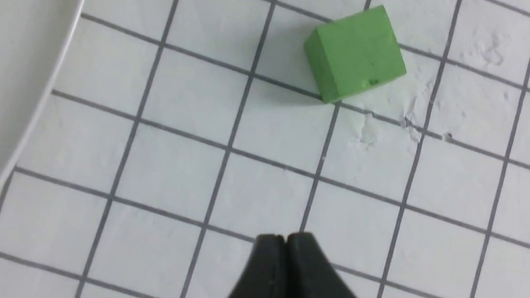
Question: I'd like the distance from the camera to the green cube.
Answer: ~0.25 m

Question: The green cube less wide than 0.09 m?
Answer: yes

